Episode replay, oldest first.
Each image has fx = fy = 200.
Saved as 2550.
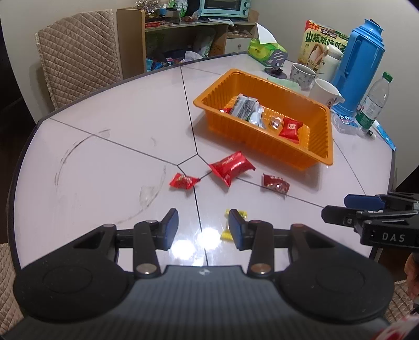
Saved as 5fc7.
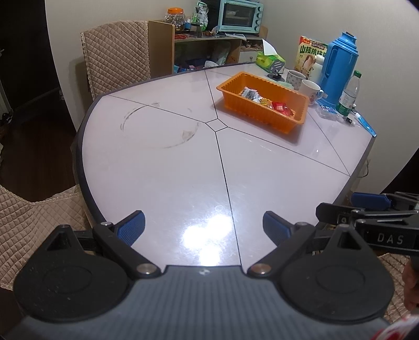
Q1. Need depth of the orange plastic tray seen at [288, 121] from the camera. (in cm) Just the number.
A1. 50.1

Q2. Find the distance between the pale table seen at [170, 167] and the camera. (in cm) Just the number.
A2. 42.3

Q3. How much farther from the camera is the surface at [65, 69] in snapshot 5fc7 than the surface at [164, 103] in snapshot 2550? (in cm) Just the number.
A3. 56.9

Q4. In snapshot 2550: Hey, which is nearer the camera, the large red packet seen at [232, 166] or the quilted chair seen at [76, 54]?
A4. large red packet

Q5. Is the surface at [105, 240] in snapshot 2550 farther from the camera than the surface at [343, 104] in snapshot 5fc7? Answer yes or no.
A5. no

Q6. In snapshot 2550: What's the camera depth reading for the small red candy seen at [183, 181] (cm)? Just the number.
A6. 29.4

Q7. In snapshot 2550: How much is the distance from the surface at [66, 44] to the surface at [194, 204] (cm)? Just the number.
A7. 102.5

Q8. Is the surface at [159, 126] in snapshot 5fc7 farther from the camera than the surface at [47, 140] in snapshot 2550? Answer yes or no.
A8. yes

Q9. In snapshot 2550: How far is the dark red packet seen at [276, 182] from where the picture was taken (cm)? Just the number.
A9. 31.4

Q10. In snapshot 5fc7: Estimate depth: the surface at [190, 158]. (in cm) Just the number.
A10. 44.5

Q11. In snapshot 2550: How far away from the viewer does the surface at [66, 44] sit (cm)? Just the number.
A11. 66.0

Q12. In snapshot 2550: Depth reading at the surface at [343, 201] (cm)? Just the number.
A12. 31.7

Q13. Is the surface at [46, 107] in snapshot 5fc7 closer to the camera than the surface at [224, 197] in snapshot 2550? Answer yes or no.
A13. no

